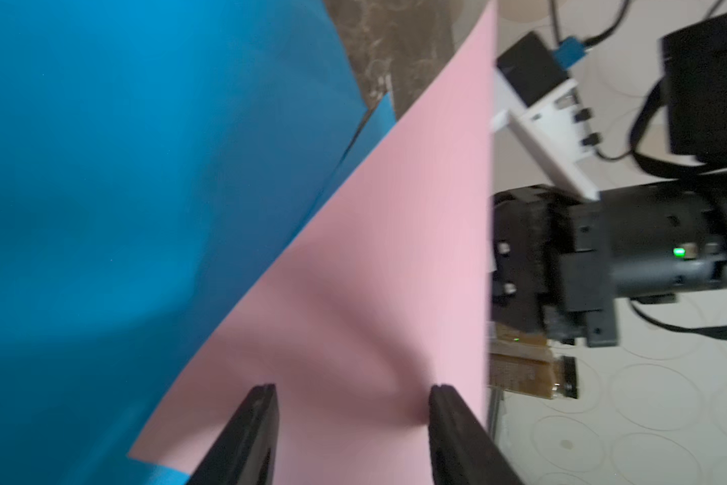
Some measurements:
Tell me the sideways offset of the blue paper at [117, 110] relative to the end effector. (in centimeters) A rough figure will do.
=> Left: 6 centimeters
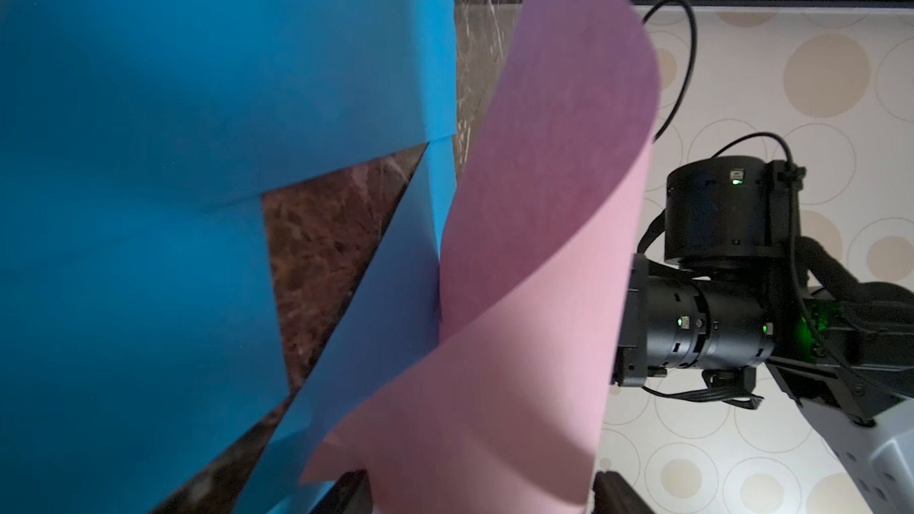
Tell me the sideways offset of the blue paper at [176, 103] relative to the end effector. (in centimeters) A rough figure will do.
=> Left: 4 centimeters
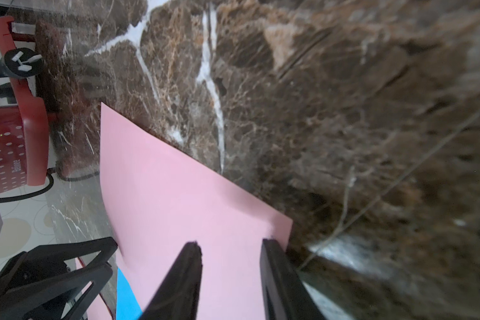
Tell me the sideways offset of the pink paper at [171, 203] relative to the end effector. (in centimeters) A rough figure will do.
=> Left: 4 centimeters
